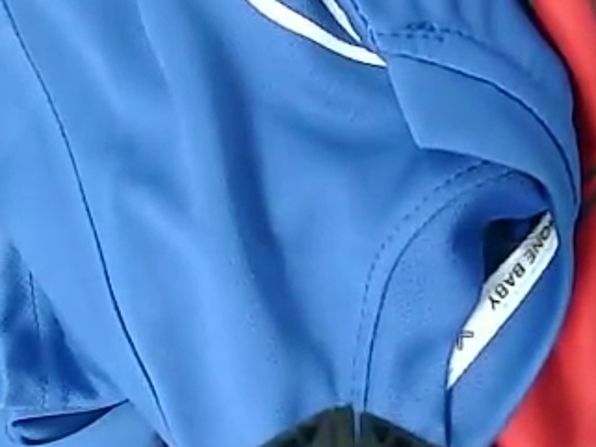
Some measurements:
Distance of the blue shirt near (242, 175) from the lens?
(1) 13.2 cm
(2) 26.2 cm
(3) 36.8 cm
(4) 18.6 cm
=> 4
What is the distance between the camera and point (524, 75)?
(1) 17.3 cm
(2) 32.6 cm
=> 1
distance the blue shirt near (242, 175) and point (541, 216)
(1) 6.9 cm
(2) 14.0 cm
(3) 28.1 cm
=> 1
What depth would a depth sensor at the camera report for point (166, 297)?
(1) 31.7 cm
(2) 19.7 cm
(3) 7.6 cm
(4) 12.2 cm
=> 2
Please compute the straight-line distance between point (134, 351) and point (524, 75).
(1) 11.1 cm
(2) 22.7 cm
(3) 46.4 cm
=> 1
